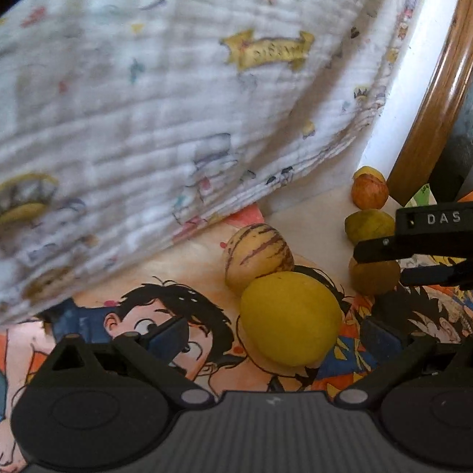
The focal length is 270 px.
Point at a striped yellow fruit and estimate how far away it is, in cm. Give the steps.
Location: (257, 251)
Endpoints: (225, 268), (284, 241)
Apparent span = √((284 - 225)² + (268 - 241)²) = 65 px
Real span ≈ 4.3 cm
Distance = focal length · real span / apparent span = 270 · 4.3 / 65 = 17.9 cm
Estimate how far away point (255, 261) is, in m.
0.169
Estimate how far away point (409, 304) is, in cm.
25.7
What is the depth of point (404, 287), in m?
0.277
